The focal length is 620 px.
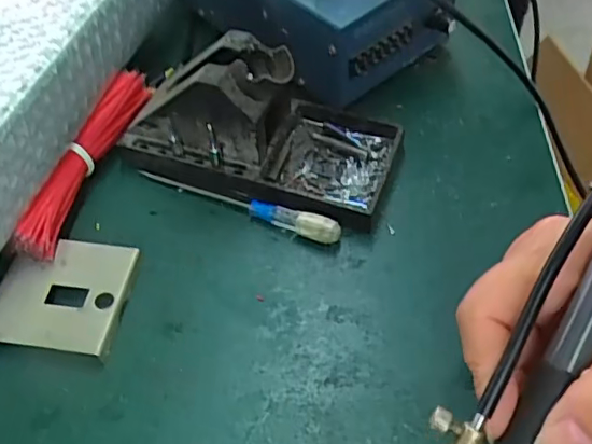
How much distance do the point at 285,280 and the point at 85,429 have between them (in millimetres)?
120

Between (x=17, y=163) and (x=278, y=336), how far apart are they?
0.157 meters

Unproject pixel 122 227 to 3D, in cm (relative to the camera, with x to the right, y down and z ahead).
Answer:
(-9.9, 0.3, 35.4)

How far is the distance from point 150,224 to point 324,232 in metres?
0.101

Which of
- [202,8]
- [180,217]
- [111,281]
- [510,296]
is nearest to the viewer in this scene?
[510,296]

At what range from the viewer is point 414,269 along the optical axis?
33.8 centimetres

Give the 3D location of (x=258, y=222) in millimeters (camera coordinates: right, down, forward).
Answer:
(-21, 0, 355)

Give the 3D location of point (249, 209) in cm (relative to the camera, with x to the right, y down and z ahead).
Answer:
(-2.7, -0.7, 35.7)

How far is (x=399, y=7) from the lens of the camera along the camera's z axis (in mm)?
383

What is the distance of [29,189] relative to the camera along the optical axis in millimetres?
321

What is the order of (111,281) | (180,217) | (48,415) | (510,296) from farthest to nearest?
(180,217)
(111,281)
(48,415)
(510,296)

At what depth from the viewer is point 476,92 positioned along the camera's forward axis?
418 millimetres

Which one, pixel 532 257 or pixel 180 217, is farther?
pixel 180 217

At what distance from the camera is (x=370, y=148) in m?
0.383

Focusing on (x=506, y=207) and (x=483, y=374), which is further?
(x=506, y=207)

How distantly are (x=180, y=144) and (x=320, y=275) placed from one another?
0.375 ft

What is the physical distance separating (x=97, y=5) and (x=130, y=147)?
84 mm

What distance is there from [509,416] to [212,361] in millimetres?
150

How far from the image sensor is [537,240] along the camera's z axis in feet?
0.691

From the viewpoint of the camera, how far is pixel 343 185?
0.364 m

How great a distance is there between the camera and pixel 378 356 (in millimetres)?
303

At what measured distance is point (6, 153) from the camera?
30.5 centimetres

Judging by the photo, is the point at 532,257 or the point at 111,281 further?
the point at 111,281
